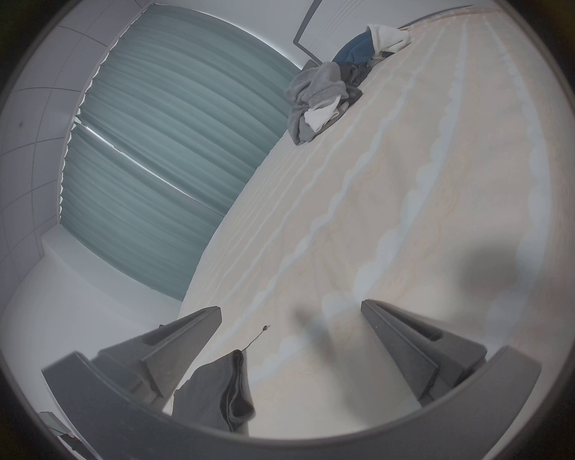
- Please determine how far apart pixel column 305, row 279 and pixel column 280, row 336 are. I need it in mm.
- 52 millimeters
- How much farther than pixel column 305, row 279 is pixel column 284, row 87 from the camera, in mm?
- 1034 millimeters
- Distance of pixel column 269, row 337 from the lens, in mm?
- 123 millimeters
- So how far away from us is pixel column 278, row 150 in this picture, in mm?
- 738 millimeters
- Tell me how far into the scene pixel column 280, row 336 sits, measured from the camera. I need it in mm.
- 114 millimeters
